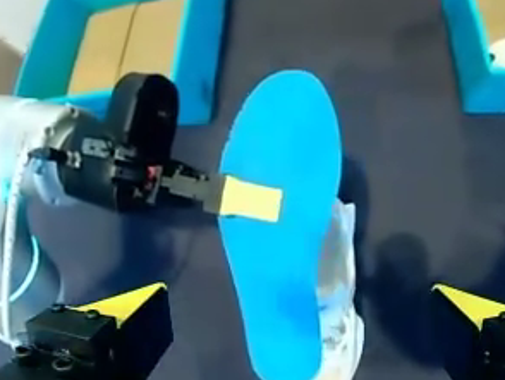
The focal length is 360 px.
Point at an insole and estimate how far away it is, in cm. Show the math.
Pixel: (285, 136)
Edges: (218, 222), (325, 233)
Size in the image = √((325 - 218)² + (233 - 222)²) = 108 px
Actual size ≈ 7.7 cm
Distance = focal length · actual size / size in the image = 360 · 7.7 / 108 = 25.7 cm
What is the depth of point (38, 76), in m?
0.569
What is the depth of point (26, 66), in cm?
53.3
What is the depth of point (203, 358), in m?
0.491
